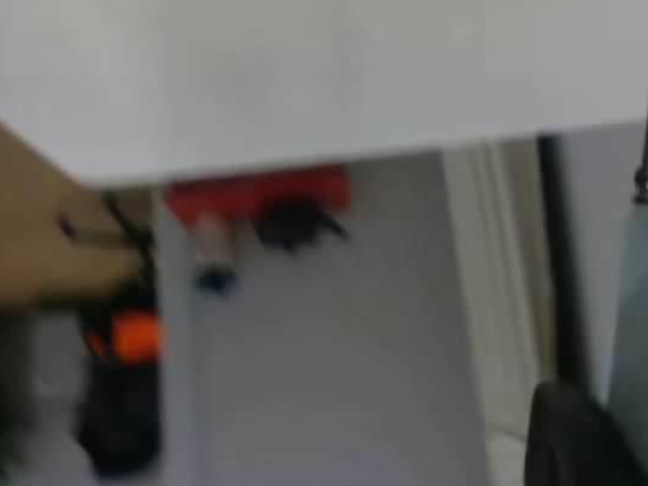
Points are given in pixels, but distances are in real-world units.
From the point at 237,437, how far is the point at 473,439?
Approximately 1.7 ft.
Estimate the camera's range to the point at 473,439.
Approximately 5.2 ft.
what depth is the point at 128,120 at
Approximately 2.0 ft.
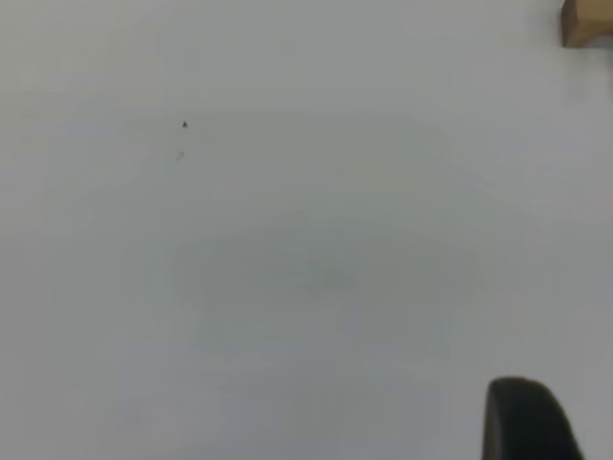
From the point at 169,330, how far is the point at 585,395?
Approximately 0.7 ft.
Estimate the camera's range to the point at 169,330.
Approximately 1.6 ft.
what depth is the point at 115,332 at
Approximately 1.6 ft.
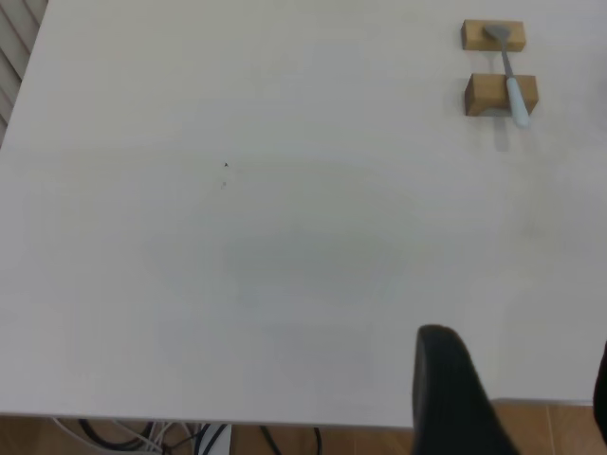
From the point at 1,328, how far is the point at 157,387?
Approximately 0.5 ft.
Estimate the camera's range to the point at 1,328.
Approximately 1.6 ft.
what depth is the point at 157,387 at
Approximately 1.5 ft.
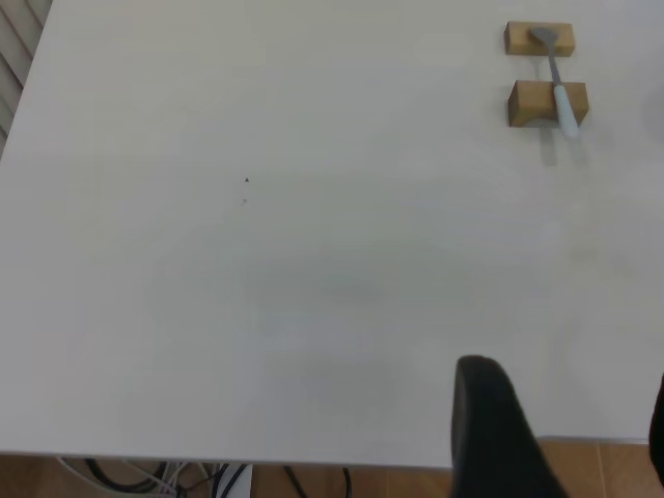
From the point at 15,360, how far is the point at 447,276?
Approximately 1.1 ft.
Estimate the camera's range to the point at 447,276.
Approximately 1.7 ft.
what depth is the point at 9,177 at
Approximately 1.8 ft.
